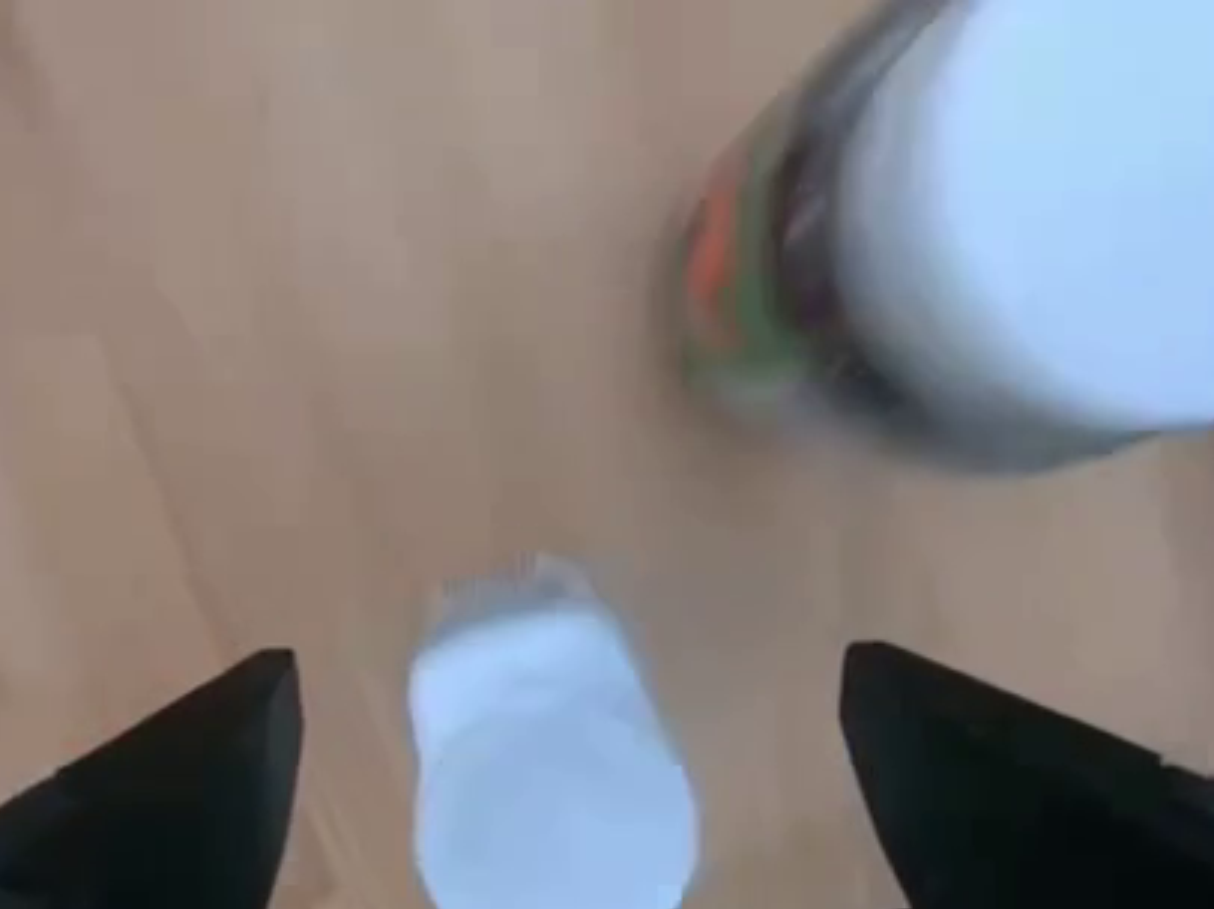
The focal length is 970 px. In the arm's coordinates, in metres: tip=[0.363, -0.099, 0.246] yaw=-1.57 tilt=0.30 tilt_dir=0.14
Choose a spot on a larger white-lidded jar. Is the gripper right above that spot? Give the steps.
Larger white-lidded jar: at (1089, 207)
Going straight down, the gripper lands at: (574, 644)
Gap right in the picture: about 0.047 m
Gap up in the picture: about 0.052 m
Picture right, in the arm's axes = (cos(yaw), sin(yaw)) = (cos(-1.57), sin(-1.57)) = (0.001, -1.000)
Picture up, in the arm's axes = (-sin(yaw), cos(yaw)) = (1.000, 0.001)
Move = gap right * picture right + gap up * picture up = 0.047 * (0.001, -1.000) + 0.052 * (1.000, 0.001) = (0.052, -0.047) m
Target = tip + move = (0.363, -0.099) + (0.052, -0.047) = (0.415, -0.146) m
Distance to move = sqrt(0.052^2 + (-0.047)^2) = 0.070 m
Lined up (within 0.02 m)? 0.070 >= 0.02, so no
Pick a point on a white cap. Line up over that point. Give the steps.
White cap: at (551, 784)
Going straight down, the gripper lands at: (574, 644)
Gap right in the picture: about -0.003 m
Gap up in the picture: about -0.019 m
Picture right, in the arm's axes = (cos(yaw), sin(yaw)) = (cos(-1.57), sin(-1.57)) = (0.001, -1.000)
Picture up, in the arm's axes = (-sin(yaw), cos(yaw)) = (1.000, 0.001)
Move = gap right * picture right + gap up * picture up = -0.003 * (0.001, -1.000) + (-0.019) * (1.000, 0.001) = (-0.019, 0.003) m
Target = tip + move = (0.363, -0.099) + (-0.019, 0.003) = (0.344, -0.096) m
Distance to move = sqrt((-0.019)^2 + 0.003^2) = 0.019 m
Already lined up (within 0.02 m)? 0.019 < 0.02, so yes
